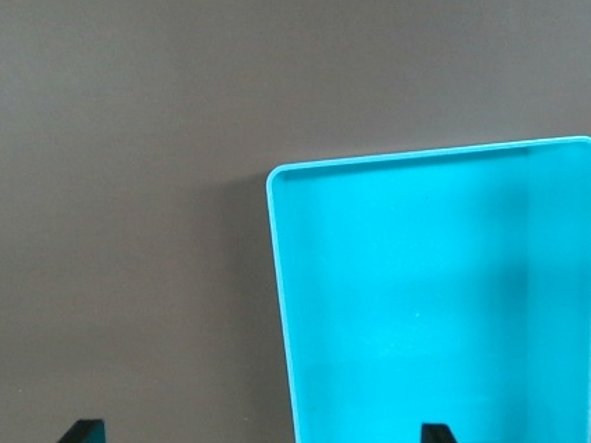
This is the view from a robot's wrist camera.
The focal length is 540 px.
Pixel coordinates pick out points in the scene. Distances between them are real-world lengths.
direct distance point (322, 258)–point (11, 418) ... 35.0 cm
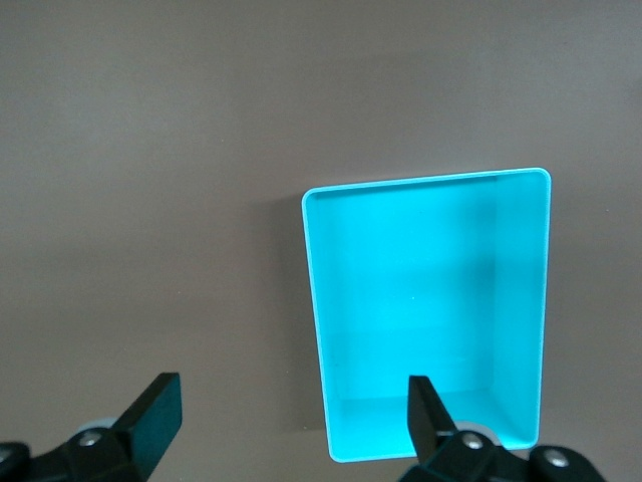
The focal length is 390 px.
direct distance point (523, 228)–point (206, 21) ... 41.8 cm
